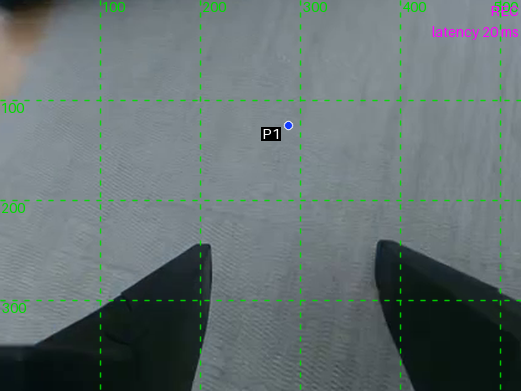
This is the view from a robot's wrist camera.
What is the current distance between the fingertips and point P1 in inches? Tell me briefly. 2.2 inches in a straight line.
